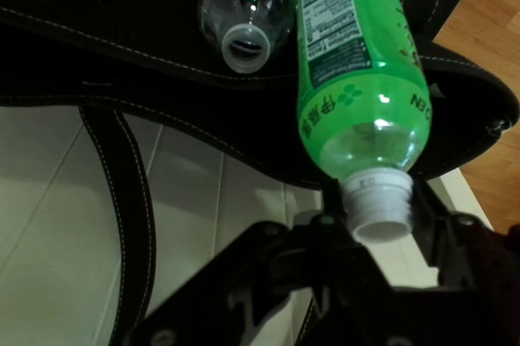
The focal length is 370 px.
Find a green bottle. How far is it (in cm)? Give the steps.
Location: (364, 94)
Opposite edges: (297, 112), (431, 107)
Apparent size = sqrt((431 - 297)^2 + (112 - 107)^2) = 134 px
Actual size ≈ 6.0 cm
Distance from the camera = focal length * actual size / apparent size = 370 * 6.0 / 134 = 16.6 cm
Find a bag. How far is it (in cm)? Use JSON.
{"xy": [215, 99], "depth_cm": 29.5}
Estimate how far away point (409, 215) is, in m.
0.146
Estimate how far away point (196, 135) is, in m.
0.283
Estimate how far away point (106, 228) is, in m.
0.363
